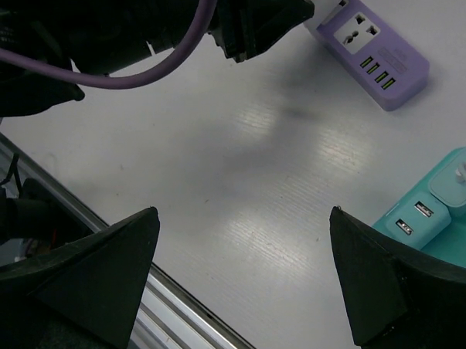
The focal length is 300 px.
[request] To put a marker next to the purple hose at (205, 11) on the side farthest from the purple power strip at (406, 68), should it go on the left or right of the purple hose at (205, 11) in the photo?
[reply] left
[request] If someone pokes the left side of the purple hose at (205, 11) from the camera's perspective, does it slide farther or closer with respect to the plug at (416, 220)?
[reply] closer
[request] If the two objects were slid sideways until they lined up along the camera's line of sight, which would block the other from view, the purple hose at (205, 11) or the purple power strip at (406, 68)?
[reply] the purple hose
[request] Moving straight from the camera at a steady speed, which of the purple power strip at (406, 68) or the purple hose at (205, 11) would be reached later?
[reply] the purple power strip
